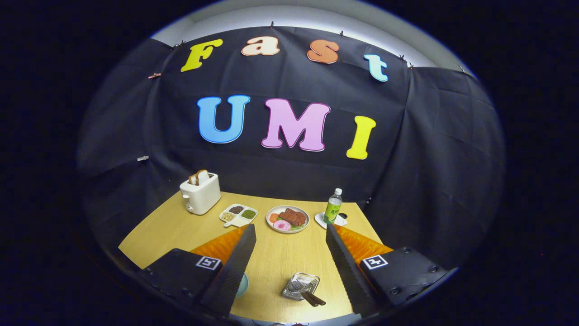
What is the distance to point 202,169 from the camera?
2.598 ft

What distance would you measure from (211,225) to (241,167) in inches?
15.63

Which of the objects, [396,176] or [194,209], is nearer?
[194,209]

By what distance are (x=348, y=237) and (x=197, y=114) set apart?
917 millimetres

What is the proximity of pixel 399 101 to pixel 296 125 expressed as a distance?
2.248 ft

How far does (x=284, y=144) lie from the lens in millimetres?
748

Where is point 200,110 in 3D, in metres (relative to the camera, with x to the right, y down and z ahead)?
(-0.522, -0.379, 0.654)

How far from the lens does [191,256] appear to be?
0.06 meters

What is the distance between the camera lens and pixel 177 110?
0.64 meters

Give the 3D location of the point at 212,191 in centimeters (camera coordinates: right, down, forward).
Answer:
(-41.8, 13.7, 68.8)

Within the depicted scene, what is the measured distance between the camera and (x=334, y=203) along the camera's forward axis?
23.12 inches

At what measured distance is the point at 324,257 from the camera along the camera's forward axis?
44.1 cm

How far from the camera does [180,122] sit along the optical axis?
0.67 meters

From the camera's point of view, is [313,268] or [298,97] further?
[298,97]

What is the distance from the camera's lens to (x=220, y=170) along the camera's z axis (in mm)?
798

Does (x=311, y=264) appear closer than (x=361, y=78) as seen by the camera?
Yes

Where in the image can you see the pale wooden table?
(171, 230)

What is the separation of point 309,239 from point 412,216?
2.185 feet
